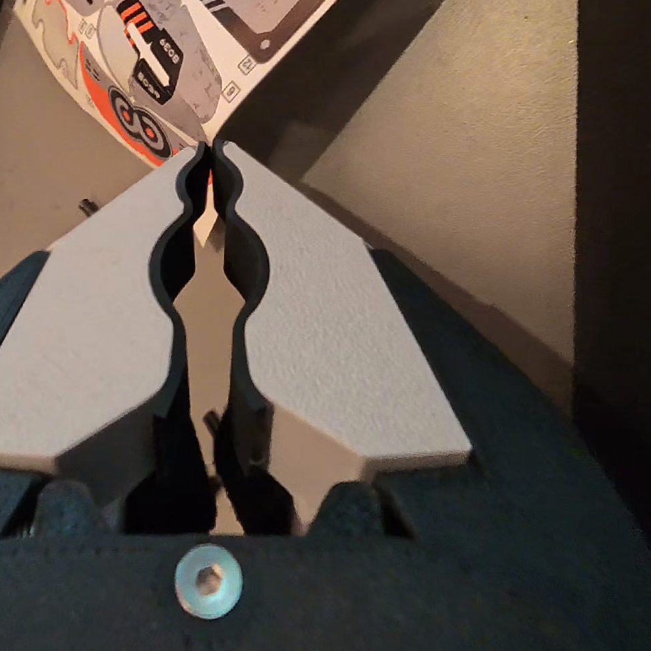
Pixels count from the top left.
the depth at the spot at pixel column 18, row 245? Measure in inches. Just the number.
9.0
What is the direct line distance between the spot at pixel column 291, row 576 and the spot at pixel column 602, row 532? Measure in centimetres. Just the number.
3.4
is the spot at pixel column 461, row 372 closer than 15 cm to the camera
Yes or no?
Yes
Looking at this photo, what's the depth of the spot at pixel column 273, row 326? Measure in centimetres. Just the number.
8.3
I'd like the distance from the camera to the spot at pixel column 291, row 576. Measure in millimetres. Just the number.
56
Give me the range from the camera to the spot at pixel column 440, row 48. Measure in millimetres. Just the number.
133
